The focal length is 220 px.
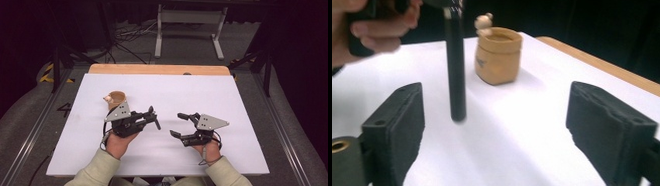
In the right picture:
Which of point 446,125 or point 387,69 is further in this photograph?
point 387,69

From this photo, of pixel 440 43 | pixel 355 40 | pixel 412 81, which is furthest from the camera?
pixel 440 43

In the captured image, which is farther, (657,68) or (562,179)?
(657,68)

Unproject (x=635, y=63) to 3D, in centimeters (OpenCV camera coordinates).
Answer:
(88.6, -19.4, 147.6)

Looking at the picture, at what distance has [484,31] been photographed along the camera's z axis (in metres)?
0.359

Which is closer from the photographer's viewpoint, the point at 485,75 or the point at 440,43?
the point at 485,75

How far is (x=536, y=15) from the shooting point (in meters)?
1.377

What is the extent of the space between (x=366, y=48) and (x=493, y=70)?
7.57 inches

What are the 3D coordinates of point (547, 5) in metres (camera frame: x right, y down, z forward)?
(0.328, -0.564, 1.420)

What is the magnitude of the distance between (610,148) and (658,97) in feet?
1.257

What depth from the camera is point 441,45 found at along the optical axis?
1.655 ft

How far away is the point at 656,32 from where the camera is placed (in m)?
1.356

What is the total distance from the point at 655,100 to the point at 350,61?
0.444 metres

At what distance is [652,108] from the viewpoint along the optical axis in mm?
354

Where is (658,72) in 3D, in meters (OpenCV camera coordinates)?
(1.020, -0.134, 1.472)

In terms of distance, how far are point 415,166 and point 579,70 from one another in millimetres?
359

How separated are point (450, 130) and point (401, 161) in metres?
0.197

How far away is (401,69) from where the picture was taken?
1.274ft

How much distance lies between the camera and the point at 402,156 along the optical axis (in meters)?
0.074

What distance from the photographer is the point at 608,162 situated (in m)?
0.080

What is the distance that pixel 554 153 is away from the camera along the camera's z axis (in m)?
0.255

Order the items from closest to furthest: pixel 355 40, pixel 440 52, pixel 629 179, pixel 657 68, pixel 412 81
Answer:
pixel 629 179, pixel 355 40, pixel 412 81, pixel 440 52, pixel 657 68

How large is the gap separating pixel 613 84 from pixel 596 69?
63mm
